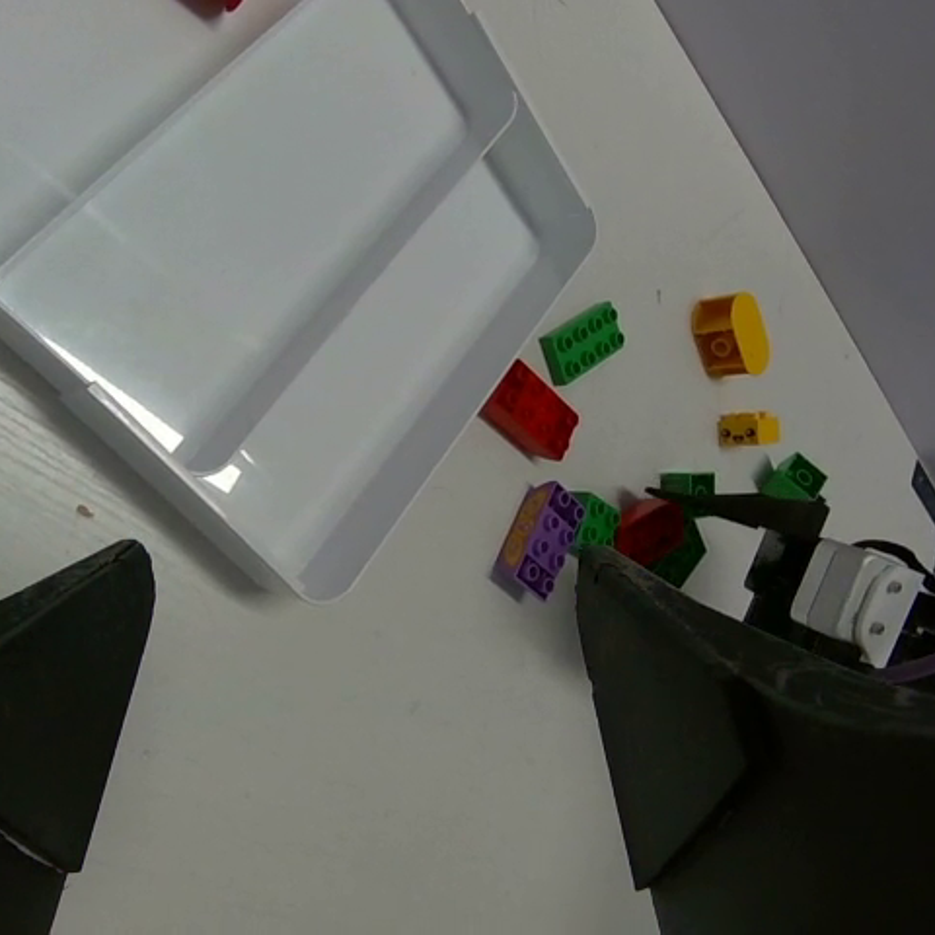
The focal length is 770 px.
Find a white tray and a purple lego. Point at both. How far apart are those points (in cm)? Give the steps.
White tray: pixel (275, 263), depth: about 34.8 cm
Purple lego: pixel (548, 521), depth: about 43.4 cm
Gap in the image plane: about 18.7 cm
Depth gap = 43.4 - 34.8 = 8.6 cm
Distance = sqrt(gap in the image plane^2 + depth gap^2) = sqrt(18.7^2 + 8.6^2) = 20.6 cm
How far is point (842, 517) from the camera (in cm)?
71.3
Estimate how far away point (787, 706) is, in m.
0.07
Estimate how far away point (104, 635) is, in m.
0.12
